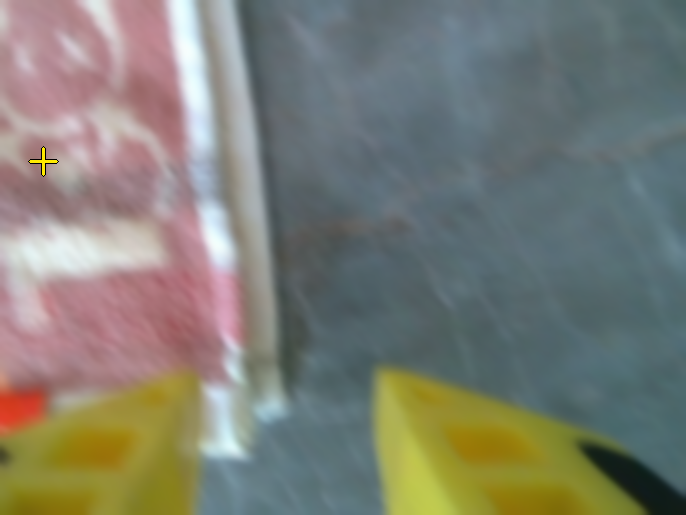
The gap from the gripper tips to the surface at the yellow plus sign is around 7.7 cm.
